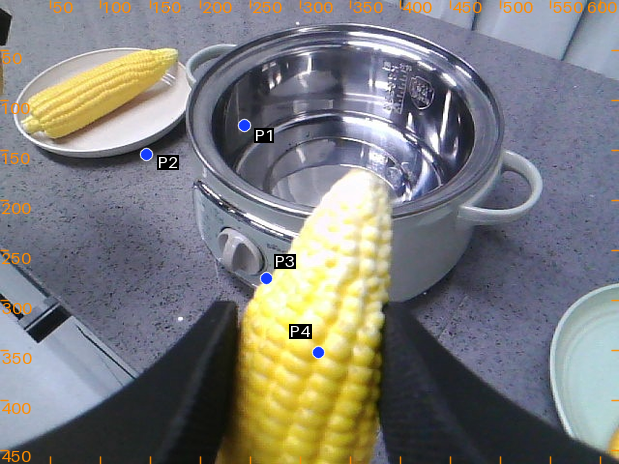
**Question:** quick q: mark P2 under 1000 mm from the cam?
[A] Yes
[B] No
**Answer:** [A]

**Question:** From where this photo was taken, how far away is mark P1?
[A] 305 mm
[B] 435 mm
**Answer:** [B]

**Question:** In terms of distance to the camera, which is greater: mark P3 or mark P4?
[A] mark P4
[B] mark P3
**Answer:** [B]

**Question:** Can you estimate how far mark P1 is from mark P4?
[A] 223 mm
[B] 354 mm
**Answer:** [B]

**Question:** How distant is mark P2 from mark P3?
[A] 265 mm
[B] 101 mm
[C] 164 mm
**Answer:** [A]

